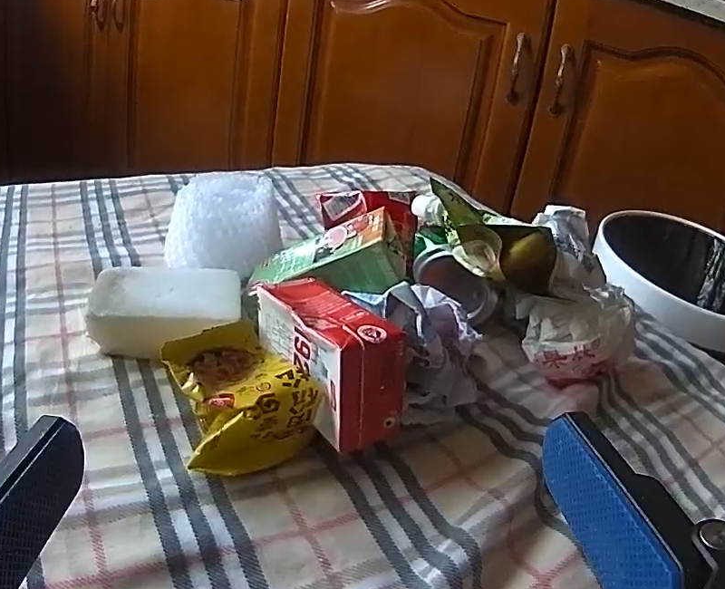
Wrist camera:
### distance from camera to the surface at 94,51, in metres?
Depth: 1.091 metres.

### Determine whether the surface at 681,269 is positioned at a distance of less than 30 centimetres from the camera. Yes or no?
no

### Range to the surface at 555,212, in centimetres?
About 32.0 centimetres from the camera.

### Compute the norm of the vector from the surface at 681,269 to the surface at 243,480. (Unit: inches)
I'd say 20.2 inches.

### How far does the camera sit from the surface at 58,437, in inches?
It's roughly 3.6 inches from the lens.

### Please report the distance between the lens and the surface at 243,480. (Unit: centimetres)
The depth is 22.1 centimetres.

